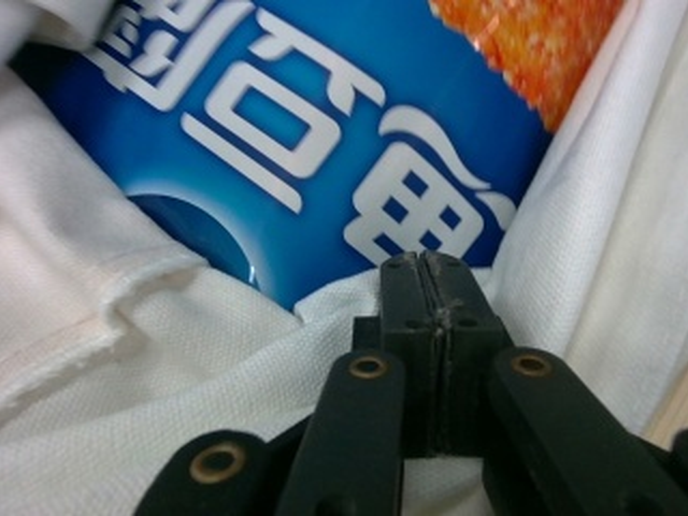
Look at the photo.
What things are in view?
Blue food packet, white cloth, black gripper

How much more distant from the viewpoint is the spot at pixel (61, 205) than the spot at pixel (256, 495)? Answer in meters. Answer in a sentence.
The spot at pixel (61, 205) is more remote from the camera than the spot at pixel (256, 495) by 0.052 m.

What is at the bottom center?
A black gripper

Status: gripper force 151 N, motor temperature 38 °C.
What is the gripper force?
The gripper force is 151 N.

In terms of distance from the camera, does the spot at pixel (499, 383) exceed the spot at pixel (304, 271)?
No.

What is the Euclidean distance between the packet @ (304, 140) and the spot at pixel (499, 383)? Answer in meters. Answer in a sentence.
The direct distance between the packet @ (304, 140) and the spot at pixel (499, 383) works out to 0.067 m.

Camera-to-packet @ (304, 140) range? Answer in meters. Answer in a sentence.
From where the picture was taken, the packet @ (304, 140) is about 0.105 m away.

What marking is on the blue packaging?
Large white Chinese characters

